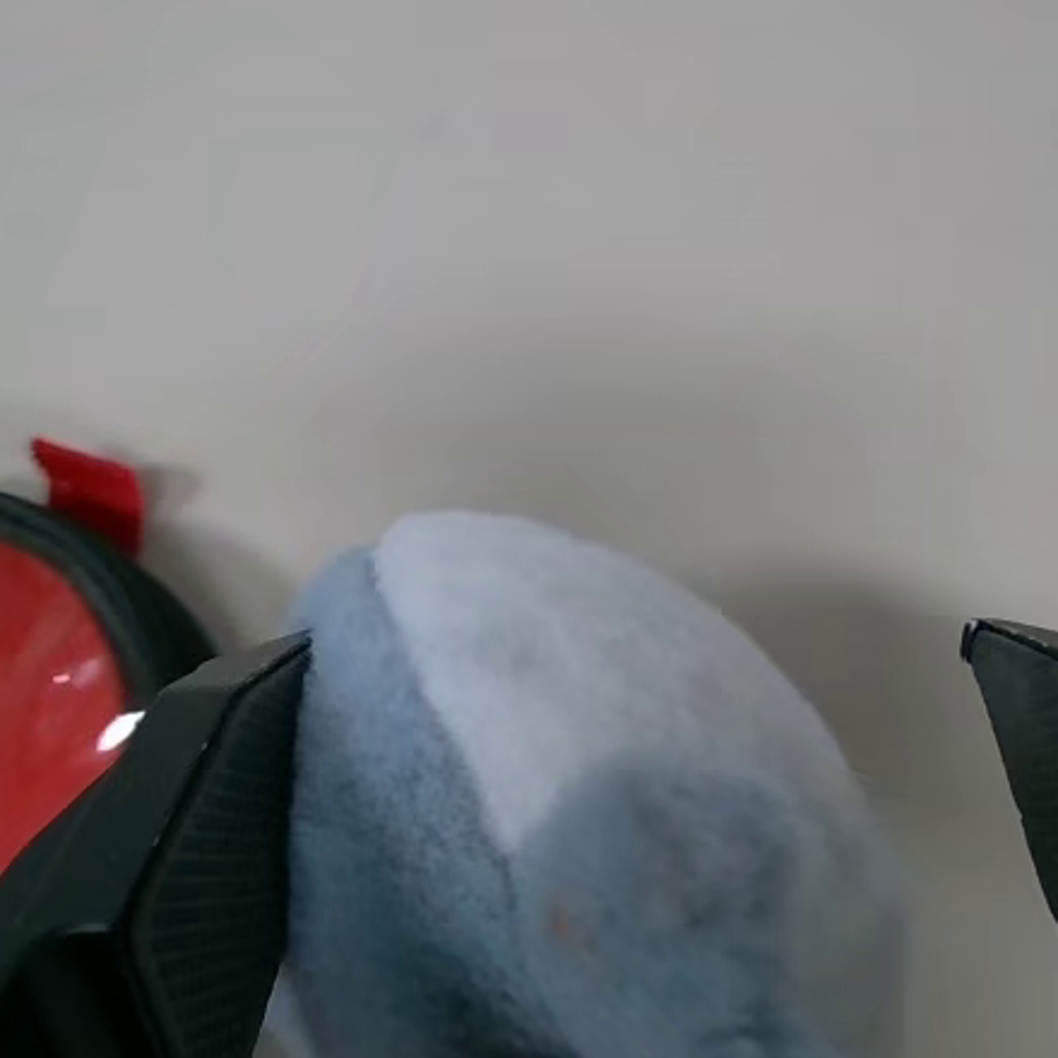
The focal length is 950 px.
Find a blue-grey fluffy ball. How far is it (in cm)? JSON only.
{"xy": [568, 770], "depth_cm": 7.6}
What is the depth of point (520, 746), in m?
0.08
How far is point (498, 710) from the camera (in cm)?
8.0
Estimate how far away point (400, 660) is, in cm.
8.5
